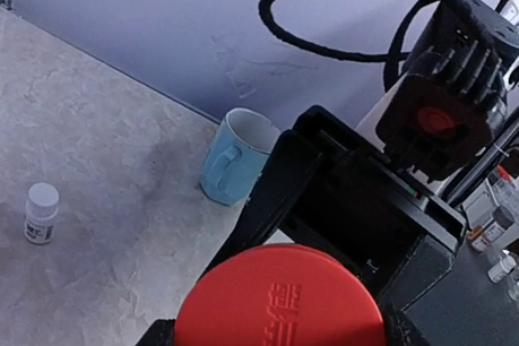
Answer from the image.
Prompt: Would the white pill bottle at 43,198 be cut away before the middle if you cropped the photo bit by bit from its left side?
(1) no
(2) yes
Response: 2

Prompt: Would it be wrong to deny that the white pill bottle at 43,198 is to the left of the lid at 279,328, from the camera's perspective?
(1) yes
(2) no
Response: 1

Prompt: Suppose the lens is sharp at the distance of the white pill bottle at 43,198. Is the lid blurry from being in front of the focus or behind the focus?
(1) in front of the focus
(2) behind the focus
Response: 1

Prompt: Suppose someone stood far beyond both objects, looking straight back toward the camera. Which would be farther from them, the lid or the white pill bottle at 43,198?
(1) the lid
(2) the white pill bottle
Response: 1

